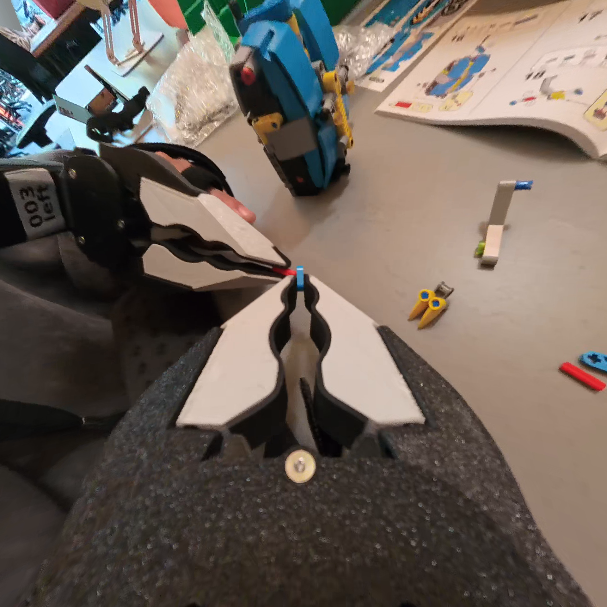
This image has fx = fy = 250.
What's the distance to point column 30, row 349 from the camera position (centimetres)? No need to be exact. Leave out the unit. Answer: 20
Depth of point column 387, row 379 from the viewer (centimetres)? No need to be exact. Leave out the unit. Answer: 7
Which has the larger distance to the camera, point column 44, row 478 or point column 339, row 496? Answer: point column 44, row 478
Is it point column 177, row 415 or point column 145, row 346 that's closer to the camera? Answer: point column 177, row 415
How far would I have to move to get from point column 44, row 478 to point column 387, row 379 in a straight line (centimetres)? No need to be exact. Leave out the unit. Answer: 24
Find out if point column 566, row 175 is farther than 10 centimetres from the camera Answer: Yes.
